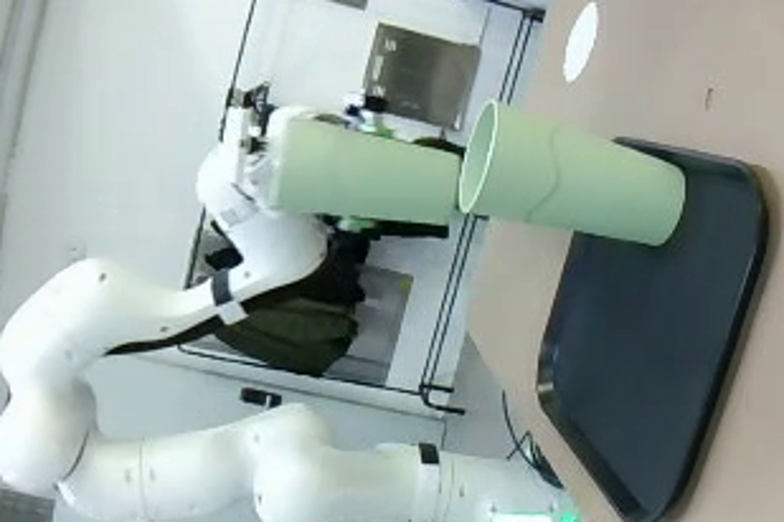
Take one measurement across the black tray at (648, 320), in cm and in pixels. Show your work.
True size: about 26.3 cm
Edge pixels: (594, 479), (701, 156)
Size in pixels = sqrt((701 - 594)^2 + (479 - 156)^2) = 340 px
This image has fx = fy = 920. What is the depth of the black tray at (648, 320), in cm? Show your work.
Distance from the camera = focal length * true size / size in pixels = 920 * 26.3 / 340 = 71.2 cm
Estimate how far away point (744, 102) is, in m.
0.62
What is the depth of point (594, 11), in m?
1.00
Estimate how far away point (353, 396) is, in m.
4.62
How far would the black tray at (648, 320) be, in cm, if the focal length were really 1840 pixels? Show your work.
Distance from the camera = focal length * true size / size in pixels = 1840 * 26.3 / 340 = 142.3 cm
